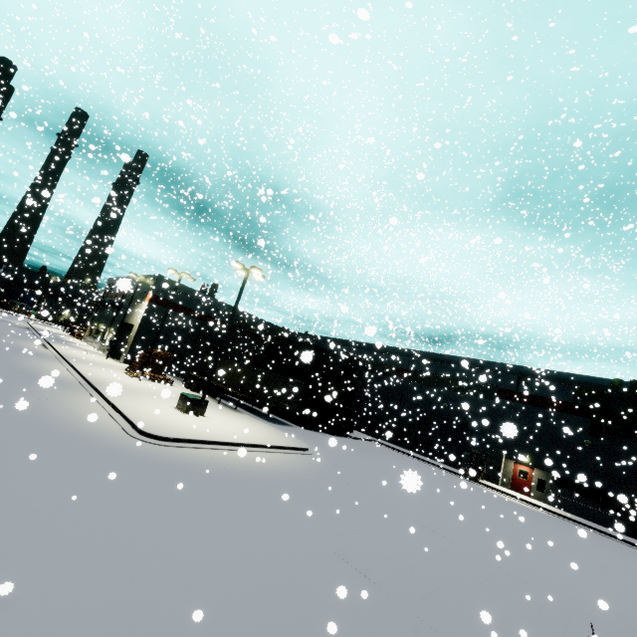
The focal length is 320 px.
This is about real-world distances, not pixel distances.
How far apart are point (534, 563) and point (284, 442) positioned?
12.9 meters

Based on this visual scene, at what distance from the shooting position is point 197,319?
41.7 meters

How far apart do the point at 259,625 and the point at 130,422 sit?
11.6 meters

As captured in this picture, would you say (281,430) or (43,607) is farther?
(281,430)

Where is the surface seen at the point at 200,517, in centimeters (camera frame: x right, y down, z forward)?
(-314, 528, 847)

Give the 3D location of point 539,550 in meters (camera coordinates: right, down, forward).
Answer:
(9.85, 10.34, 14.16)

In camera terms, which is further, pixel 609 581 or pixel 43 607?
pixel 609 581

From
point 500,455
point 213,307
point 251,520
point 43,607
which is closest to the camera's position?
point 43,607

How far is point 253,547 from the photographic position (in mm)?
7766

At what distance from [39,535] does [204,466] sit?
648 centimetres

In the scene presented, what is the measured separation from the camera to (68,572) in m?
5.41

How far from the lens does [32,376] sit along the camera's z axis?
1833 cm

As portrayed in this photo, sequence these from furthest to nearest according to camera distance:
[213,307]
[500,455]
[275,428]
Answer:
[213,307]
[500,455]
[275,428]

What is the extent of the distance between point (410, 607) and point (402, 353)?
105 ft

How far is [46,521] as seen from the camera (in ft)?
21.4

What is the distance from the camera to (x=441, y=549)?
36.2ft

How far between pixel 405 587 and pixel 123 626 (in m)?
6.44

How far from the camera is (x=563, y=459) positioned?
25.9 meters

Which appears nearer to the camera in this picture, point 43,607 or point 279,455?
point 43,607

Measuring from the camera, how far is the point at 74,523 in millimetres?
6727

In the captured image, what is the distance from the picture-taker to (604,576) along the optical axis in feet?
43.6

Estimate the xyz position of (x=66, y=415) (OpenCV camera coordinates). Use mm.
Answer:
(-10602, 4078, 13383)

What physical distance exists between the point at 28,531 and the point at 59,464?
3.49 m
